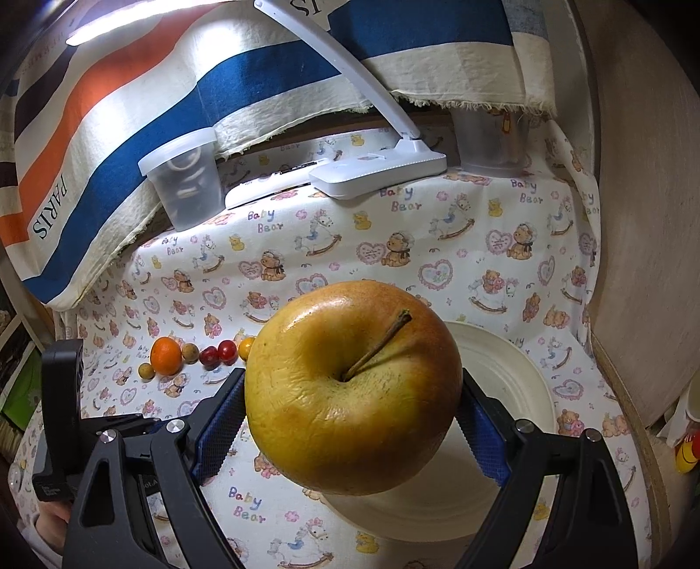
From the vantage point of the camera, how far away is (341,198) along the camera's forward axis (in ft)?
0.740

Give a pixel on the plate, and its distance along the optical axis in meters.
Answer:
(512, 376), 0.191 meters

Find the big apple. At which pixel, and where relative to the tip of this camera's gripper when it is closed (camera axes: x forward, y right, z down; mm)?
[352, 387], offset (-49, 0, -8)

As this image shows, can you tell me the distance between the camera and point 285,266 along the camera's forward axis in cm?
27.9

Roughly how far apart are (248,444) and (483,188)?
0.316 meters

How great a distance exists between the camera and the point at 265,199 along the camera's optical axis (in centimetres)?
27.3

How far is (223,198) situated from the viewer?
29.2 centimetres

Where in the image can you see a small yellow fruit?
(245, 347)

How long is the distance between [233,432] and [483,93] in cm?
24.9

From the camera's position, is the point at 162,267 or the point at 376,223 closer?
the point at 376,223

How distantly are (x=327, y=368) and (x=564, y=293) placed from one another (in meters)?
0.309

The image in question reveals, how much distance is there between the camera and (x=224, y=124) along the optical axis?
233mm

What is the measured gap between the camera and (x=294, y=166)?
0.322 meters

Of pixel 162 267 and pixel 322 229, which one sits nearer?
pixel 322 229

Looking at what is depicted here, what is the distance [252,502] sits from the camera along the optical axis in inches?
5.98

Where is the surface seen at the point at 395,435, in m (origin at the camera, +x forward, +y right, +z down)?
(0.072, 0.014, 0.042)

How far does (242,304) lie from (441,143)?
0.320 metres

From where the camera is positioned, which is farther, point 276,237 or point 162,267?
point 162,267

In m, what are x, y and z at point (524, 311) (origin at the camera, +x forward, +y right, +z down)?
(0.241, 0.184, 0.018)

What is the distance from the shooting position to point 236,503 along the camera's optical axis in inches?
5.93
